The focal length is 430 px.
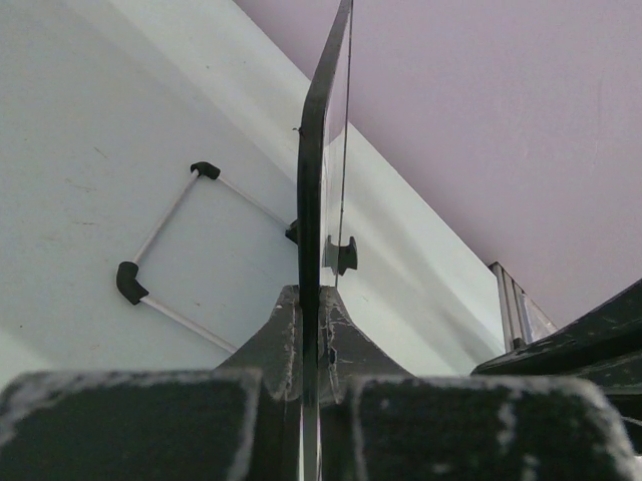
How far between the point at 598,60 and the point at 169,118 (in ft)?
1.981

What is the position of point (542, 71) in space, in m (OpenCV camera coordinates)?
(0.331, -0.253, 0.643)

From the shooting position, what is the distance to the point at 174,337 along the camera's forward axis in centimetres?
25.3

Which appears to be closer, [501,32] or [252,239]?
[252,239]

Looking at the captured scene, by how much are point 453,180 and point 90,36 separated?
0.578 m

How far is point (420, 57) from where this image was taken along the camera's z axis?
0.680 metres

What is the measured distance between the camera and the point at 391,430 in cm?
3.2

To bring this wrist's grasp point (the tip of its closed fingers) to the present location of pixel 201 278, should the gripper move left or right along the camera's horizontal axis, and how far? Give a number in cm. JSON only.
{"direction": "left", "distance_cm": 8.0}

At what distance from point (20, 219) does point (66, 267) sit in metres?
0.035

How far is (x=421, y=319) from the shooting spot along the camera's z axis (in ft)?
1.582

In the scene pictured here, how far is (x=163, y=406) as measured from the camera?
0.033 meters

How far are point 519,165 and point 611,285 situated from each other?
0.276 m

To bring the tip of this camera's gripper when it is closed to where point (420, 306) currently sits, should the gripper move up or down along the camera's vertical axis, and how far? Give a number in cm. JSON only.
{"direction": "down", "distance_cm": 5.6}

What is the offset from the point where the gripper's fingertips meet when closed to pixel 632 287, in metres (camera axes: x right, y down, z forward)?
(0.137, 0.001, 0.036)

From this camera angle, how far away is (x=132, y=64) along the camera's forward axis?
0.390 meters

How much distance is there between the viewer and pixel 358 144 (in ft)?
2.256

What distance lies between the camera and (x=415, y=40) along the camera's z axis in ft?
2.206

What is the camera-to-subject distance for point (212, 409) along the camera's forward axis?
0.033 meters

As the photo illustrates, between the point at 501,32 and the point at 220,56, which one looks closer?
the point at 220,56

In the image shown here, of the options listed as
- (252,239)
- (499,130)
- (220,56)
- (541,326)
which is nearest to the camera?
(252,239)

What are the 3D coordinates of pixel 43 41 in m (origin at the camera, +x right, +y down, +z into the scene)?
(-0.213, -0.153, 0.327)

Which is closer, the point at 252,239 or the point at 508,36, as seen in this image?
the point at 252,239

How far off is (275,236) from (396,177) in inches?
15.30

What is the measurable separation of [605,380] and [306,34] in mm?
681

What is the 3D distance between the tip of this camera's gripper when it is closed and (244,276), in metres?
0.185

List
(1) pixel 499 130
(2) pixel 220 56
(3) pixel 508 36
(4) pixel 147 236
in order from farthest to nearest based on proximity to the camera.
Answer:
1. (1) pixel 499 130
2. (3) pixel 508 36
3. (2) pixel 220 56
4. (4) pixel 147 236

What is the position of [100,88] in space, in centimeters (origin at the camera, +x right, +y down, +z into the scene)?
(-17.5, -12.1, 34.0)
